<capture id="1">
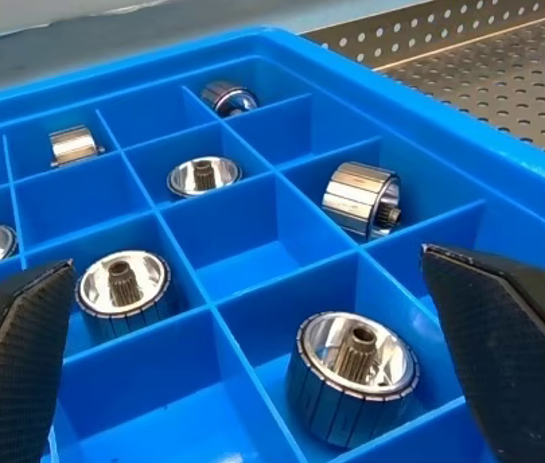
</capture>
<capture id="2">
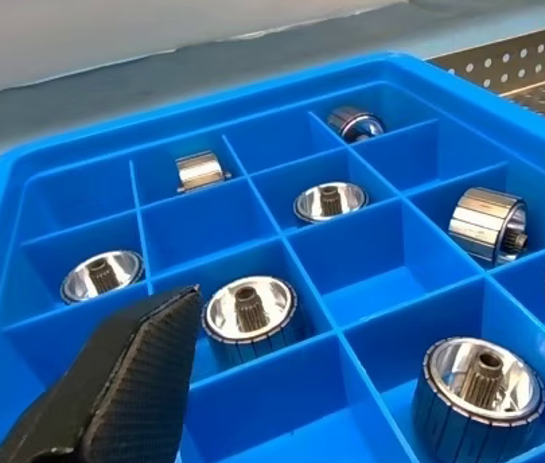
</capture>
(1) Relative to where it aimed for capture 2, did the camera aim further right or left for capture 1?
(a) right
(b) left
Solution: a
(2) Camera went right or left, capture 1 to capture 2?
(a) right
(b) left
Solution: b
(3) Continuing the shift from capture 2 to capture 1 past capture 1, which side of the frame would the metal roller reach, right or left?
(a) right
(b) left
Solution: b
